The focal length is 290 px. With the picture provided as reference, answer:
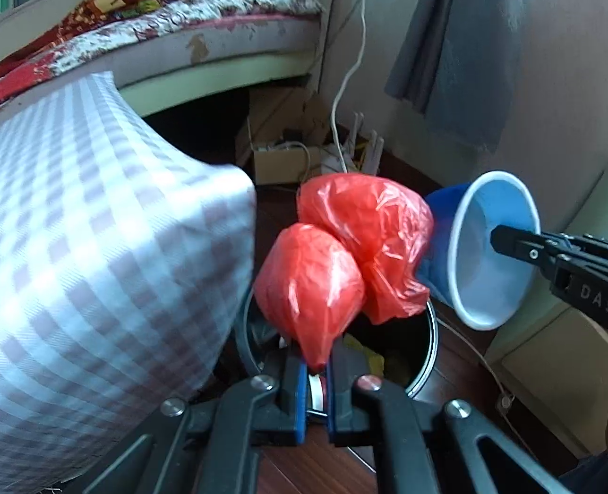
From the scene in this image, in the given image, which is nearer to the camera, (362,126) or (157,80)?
(157,80)

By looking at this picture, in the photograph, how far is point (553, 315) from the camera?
334mm

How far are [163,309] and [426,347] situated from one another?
0.925ft

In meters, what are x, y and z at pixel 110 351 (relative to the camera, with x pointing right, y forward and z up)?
(-0.127, 0.149, -0.067)

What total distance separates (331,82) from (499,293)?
96.9cm

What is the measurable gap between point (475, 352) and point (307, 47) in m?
0.993

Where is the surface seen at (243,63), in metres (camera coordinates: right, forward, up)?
(-0.176, 0.686, 0.516)

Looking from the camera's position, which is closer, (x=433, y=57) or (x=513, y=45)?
(x=513, y=45)

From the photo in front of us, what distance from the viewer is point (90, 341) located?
0.130 meters

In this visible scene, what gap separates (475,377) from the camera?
0.500m

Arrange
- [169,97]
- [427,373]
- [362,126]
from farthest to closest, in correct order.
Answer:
[362,126]
[169,97]
[427,373]

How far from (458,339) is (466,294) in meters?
0.480

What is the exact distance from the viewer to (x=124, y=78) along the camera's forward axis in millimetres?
478

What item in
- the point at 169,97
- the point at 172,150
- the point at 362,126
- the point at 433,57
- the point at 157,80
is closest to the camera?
the point at 172,150

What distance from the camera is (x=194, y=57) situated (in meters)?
0.571

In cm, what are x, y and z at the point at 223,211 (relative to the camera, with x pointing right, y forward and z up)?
(-4.6, 16.0, 2.0)

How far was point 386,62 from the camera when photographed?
0.716 meters

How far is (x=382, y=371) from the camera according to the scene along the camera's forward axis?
407 mm

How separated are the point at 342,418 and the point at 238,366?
39.7 centimetres

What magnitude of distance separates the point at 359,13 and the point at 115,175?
0.905 metres

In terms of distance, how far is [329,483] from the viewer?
36.5 centimetres

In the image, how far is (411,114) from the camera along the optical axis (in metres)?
0.758

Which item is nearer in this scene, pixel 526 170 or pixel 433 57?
pixel 433 57
